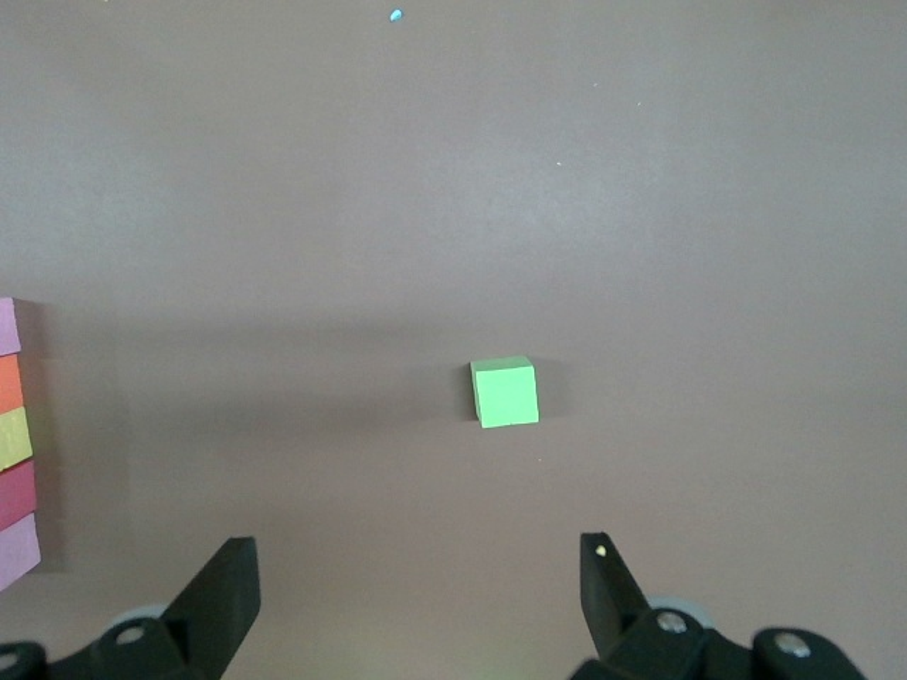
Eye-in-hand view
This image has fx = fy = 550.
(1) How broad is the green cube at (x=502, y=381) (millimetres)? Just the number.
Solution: 60
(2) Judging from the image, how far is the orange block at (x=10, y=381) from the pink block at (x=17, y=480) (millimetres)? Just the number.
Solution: 110
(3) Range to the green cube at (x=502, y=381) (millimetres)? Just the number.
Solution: 556
